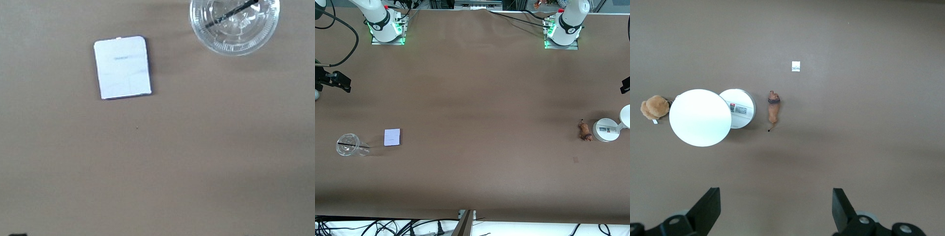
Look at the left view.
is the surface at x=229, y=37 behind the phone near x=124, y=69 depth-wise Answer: No
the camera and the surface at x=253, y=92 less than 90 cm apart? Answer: Yes
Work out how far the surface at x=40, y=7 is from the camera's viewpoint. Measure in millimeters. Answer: Roughly 529 mm
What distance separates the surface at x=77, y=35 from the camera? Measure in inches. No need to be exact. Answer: Roughly 21 in
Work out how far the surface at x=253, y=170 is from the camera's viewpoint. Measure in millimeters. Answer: Roughly 569 mm
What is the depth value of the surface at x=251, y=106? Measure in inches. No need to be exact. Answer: Roughly 22 in
